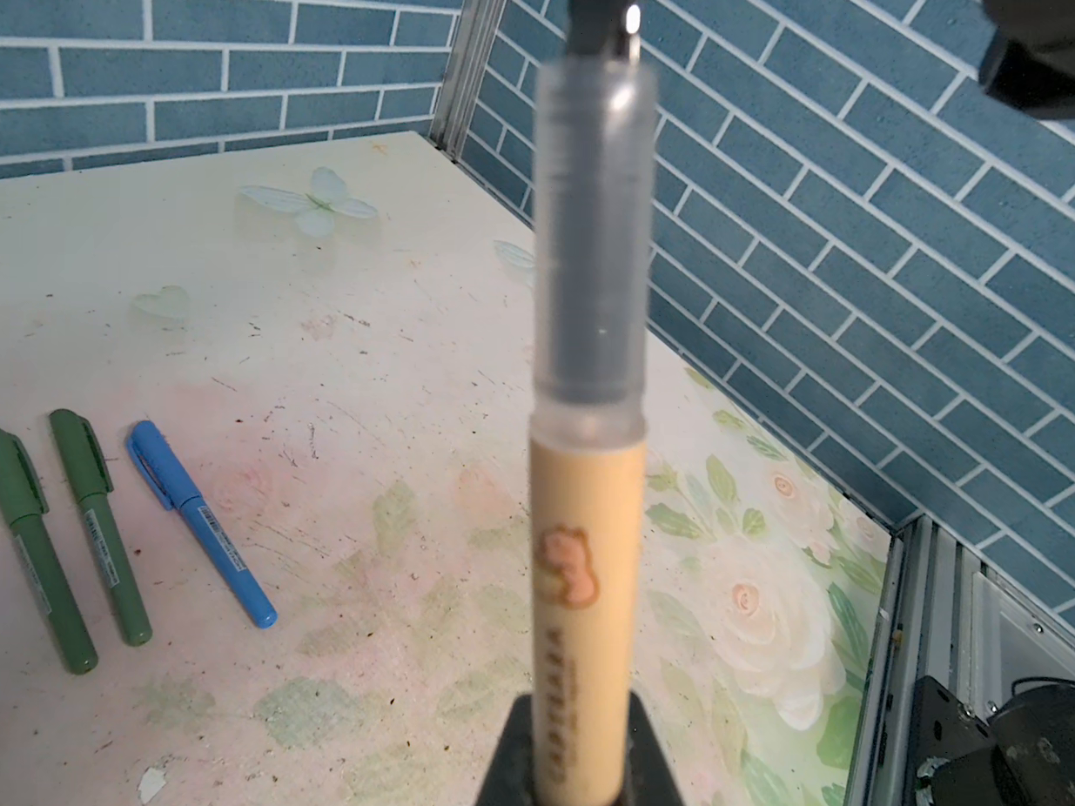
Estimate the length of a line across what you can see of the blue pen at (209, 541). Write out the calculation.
Real size ≈ 13.6 cm
Edge pixels: (133, 427), (267, 626)
Size in the image = √((267 − 133)² + (626 − 427)²) = 240 px
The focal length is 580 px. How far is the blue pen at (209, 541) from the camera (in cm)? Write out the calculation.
Distance = focal length × real size / size in the image = 580 × 13.6 / 240 = 32.9 cm
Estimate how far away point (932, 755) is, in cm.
43.1
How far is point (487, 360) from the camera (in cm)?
51.5
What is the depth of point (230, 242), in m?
0.48
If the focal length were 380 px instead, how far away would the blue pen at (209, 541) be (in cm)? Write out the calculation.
Distance = focal length × real size / size in the image = 380 × 13.6 / 240 = 21.5 cm
